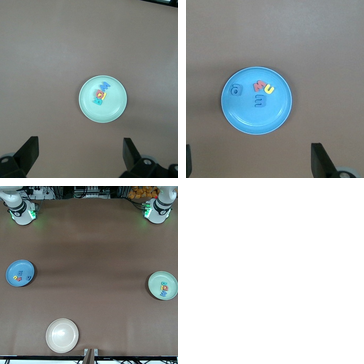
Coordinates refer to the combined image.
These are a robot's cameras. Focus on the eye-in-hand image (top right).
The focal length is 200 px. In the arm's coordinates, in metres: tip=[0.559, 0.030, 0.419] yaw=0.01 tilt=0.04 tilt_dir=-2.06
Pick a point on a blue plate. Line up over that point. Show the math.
Blue plate: at (269, 113)
Where the gripper would land: (262, 72)
Error right in the image ≈ 0.019 m
Error up in the image ≈ -0.123 m
Image right, in the arm's axes = (cos(yaw), sin(yaw)) = (cos(0.01), sin(0.01)) = (1.000, 0.010)
Image up, in the arm's axes = (-sin(yaw), cos(yaw)) = (-0.010, 1.000)
Move = error right × image right + error up × image up = 0.019 × (1.000, 0.010) + (-0.123) × (-0.010, 1.000) = (0.020, -0.123) m
New position = tip + move = (0.559, 0.030) + (0.020, -0.123) = (0.579, -0.093) m
Distance to move = √(0.020² + (-0.123)²) = 0.125 m
Already lined up (within 0.02 m)? 0.125 ≥ 0.02, so no
